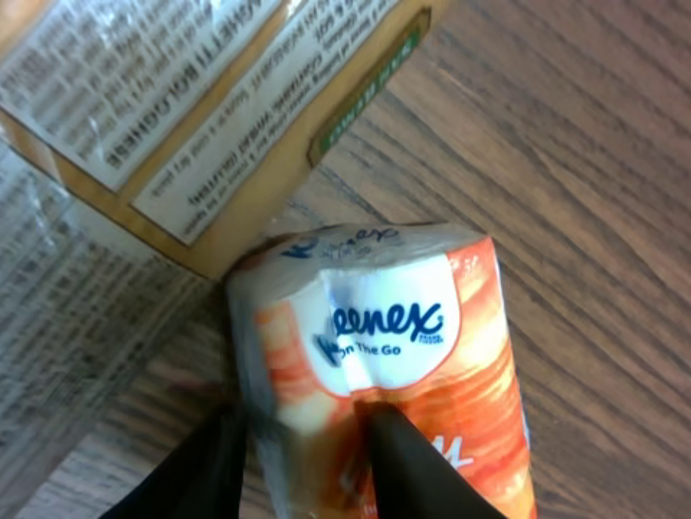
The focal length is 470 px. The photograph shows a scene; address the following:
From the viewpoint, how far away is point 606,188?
12.6 cm

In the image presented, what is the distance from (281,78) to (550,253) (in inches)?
3.43

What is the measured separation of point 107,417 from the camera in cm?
9.5

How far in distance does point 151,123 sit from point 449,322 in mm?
58

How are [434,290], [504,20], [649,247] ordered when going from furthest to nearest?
[649,247]
[504,20]
[434,290]

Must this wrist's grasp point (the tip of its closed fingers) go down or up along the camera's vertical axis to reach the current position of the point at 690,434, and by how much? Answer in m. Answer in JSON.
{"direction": "down", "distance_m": 0.018}

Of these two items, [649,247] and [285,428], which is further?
[649,247]

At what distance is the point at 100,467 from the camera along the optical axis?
0.315 feet

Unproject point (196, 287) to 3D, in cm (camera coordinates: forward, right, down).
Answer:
(7.6, -2.5, 0.5)

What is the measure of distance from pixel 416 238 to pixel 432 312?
1.4 centimetres

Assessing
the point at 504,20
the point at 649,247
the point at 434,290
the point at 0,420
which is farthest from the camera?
the point at 649,247

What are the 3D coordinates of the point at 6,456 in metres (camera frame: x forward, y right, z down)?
(0.064, -0.049, 0.029)

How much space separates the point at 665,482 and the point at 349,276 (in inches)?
5.29

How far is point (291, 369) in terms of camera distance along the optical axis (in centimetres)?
8.1

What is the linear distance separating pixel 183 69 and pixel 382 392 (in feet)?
0.202

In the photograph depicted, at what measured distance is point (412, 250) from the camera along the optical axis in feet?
0.274

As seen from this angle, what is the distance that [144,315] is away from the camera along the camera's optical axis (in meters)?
0.070

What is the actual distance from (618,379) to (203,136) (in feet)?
0.429

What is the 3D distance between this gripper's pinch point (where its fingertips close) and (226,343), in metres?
0.025

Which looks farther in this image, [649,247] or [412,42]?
[649,247]

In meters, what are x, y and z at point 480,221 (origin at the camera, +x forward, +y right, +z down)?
(0.115, 0.032, -0.009)

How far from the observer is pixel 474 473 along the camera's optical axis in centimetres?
9.2

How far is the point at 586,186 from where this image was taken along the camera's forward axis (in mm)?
123

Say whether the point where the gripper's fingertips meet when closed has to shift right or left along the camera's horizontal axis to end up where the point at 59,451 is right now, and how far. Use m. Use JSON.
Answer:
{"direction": "left", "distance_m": 0.038}

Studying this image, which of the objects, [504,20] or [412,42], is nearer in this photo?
[412,42]

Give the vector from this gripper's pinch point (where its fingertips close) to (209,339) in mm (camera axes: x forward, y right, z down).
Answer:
(5, -22, -17)

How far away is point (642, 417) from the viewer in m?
0.142
